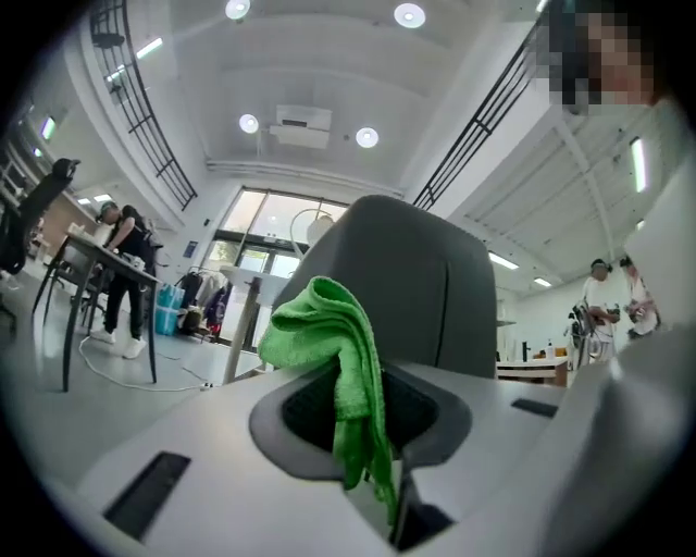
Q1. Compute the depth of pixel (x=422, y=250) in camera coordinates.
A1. 0.22 meters

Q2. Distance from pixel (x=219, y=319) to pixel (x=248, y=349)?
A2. 0.88 meters

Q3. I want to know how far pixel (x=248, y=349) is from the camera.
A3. 2.99 meters

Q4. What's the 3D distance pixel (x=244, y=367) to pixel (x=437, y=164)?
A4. 5.87 meters

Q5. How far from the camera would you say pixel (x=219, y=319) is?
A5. 2.81 meters

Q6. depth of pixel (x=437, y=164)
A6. 2.93 meters

